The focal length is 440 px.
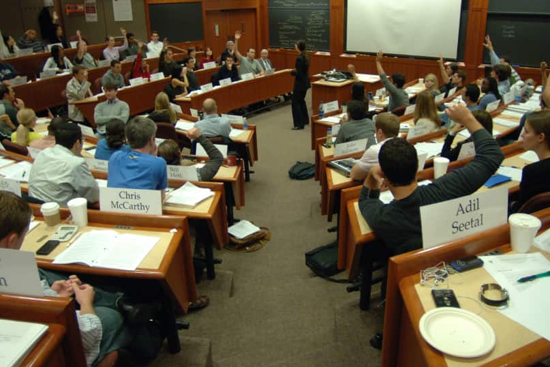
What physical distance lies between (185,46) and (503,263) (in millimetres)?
11501

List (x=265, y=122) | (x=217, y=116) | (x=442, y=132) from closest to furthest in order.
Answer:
1. (x=442, y=132)
2. (x=217, y=116)
3. (x=265, y=122)

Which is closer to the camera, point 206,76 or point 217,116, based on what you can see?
point 217,116

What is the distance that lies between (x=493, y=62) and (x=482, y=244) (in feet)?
21.7

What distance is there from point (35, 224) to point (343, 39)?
10.3m

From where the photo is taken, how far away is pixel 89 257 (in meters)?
2.36

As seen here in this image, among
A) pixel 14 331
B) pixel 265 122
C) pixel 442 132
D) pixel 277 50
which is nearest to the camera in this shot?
pixel 14 331

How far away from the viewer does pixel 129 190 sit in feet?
8.88

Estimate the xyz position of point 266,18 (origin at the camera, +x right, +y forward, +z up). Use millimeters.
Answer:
(-239, 12855, 4924)

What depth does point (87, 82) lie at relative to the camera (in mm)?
7373

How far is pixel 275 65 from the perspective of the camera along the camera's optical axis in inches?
515

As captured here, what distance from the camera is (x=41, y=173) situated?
3.12 m

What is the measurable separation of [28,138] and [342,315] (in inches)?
150

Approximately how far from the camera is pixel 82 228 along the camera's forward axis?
266 cm

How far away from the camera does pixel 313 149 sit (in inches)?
265

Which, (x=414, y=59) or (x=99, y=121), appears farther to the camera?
(x=414, y=59)

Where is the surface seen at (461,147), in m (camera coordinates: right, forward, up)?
(1.50, 3.50, 0.30)

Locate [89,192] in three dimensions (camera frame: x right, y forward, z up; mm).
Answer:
(-1304, 3145, -56)

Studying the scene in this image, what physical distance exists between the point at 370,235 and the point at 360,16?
387 inches

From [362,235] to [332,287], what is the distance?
1086mm

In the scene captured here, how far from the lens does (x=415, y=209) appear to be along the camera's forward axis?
7.38ft

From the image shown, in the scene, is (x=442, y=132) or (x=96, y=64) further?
(x=96, y=64)

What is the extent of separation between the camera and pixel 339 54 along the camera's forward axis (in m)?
11.7
